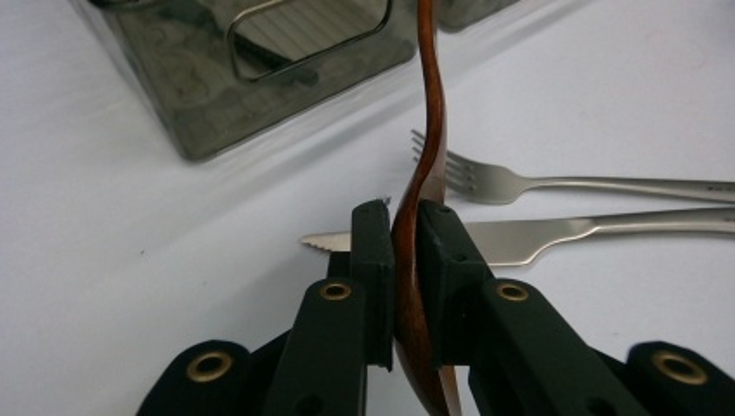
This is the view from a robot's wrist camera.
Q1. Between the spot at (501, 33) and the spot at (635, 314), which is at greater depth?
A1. spot at (501, 33)

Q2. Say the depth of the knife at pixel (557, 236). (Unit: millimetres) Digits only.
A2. 170

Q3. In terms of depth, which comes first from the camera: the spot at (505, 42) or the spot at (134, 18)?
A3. spot at (134, 18)

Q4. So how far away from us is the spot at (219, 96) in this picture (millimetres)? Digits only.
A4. 158

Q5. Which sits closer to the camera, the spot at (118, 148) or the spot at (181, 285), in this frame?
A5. spot at (181, 285)

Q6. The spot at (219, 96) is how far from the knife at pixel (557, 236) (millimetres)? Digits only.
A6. 161

